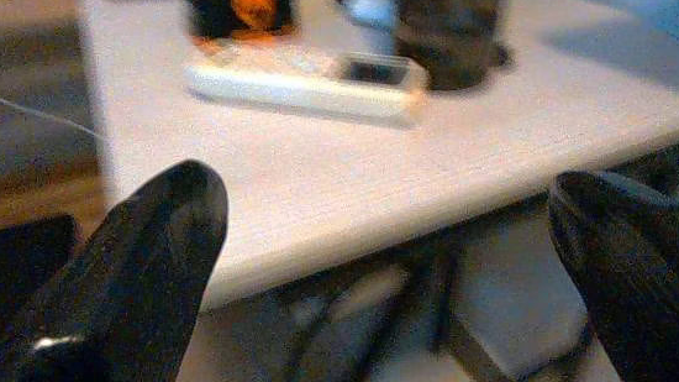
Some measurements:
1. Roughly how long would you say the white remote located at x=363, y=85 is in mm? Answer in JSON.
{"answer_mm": 185}
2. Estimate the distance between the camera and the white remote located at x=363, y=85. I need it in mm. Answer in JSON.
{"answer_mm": 360}
